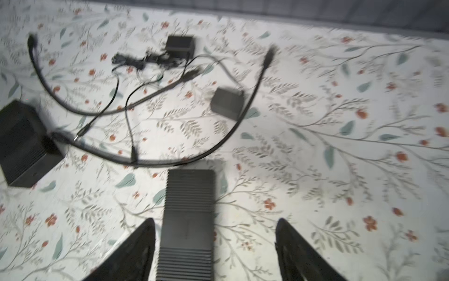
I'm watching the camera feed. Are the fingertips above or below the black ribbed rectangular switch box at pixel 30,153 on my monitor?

Below.

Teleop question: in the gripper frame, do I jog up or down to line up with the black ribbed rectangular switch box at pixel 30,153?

Down.

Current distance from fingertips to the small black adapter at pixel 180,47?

About 29.5 centimeters.

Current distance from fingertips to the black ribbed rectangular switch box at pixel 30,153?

About 32.9 centimeters.

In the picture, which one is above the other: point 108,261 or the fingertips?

The fingertips.

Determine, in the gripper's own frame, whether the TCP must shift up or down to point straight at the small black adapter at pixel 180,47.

Up.

